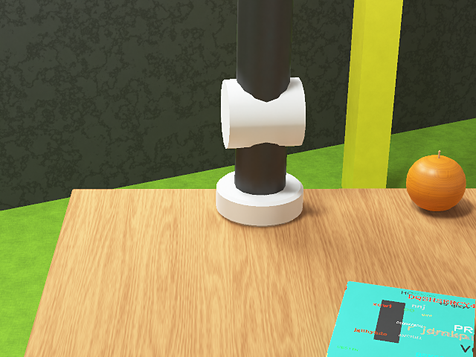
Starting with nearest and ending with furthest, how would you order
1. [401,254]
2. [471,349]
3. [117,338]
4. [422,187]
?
[471,349]
[117,338]
[401,254]
[422,187]

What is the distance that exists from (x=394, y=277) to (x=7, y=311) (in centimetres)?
186.1

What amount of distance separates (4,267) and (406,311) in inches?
86.30

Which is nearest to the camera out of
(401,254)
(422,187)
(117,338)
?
(117,338)

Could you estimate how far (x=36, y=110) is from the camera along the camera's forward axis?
320.3 centimetres

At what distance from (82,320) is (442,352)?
14.48 inches

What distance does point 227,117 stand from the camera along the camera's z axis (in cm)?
113.2

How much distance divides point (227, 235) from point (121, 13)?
2.206m

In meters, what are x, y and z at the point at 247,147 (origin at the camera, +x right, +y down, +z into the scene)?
(0.012, -0.038, 1.148)

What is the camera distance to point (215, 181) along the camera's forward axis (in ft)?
11.631

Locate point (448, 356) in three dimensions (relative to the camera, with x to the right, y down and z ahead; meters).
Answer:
(0.197, 0.167, 0.861)

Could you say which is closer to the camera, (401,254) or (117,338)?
(117,338)

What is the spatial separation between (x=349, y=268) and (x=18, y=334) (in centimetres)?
171.6

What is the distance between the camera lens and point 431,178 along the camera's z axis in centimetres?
117.6

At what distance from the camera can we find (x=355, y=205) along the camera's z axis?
1.226 meters

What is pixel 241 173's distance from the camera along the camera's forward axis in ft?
3.835

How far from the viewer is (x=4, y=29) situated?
3042 mm

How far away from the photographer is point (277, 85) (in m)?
1.113

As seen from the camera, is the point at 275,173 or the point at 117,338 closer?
the point at 117,338

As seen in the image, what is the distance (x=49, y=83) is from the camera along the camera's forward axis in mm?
3188

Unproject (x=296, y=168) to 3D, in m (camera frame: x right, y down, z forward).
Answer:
(0.233, -0.040, 3.668)

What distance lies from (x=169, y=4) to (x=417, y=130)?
4.471ft
